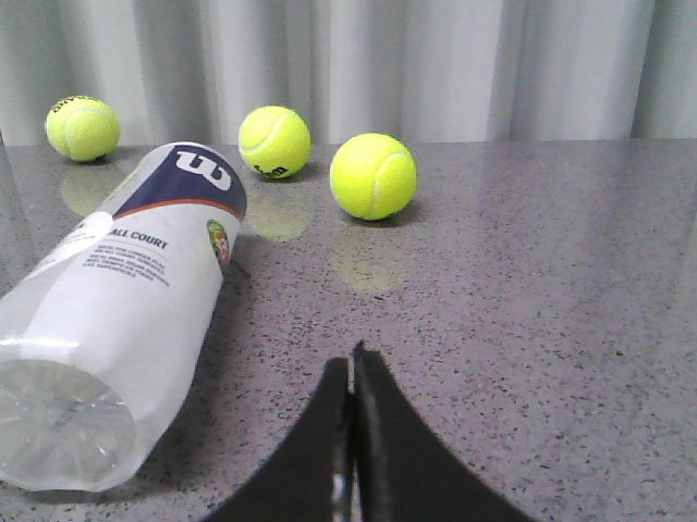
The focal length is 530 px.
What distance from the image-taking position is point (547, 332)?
28.1cm

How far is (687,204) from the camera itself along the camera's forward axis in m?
0.451

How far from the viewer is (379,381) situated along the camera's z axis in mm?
99

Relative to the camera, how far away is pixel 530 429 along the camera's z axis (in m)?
0.220

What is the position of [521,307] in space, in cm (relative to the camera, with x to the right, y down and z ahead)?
(9.9, 3.3, 30.4)

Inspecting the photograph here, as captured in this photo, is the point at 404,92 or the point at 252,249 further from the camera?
the point at 404,92

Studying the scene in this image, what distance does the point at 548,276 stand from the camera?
0.337 metres

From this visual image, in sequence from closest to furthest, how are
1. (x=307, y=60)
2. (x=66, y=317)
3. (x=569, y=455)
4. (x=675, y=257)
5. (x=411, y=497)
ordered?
(x=411, y=497) < (x=66, y=317) < (x=569, y=455) < (x=675, y=257) < (x=307, y=60)

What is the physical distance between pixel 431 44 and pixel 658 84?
27.6 centimetres

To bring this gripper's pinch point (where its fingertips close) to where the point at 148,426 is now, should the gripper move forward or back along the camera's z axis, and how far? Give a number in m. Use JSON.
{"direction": "forward", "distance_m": 0.063}

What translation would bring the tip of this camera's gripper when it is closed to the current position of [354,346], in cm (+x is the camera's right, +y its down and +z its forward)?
(0.2, 1.8, 15.4)

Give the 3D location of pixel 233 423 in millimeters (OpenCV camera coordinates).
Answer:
(-46, 72, 222)

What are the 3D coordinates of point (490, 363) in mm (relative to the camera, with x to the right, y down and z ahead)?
(70, 55, 258)

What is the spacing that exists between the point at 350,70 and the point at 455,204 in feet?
0.787

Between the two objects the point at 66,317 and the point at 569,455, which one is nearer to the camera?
the point at 66,317

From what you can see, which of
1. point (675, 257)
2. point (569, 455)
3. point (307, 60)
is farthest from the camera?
point (307, 60)

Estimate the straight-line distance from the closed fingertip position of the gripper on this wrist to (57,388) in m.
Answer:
0.107

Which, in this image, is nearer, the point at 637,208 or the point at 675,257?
the point at 675,257

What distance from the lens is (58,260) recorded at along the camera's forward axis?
20.3cm

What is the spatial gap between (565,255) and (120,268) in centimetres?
28.5

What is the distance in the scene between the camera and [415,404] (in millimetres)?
233

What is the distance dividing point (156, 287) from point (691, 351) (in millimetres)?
253

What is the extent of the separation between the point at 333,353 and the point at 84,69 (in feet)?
1.674

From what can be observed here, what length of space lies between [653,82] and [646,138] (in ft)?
0.216

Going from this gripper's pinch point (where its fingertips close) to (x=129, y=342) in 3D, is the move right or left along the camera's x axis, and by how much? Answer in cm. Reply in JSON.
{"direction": "left", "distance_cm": 7.4}

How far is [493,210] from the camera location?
439mm

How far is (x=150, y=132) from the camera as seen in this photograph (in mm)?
618
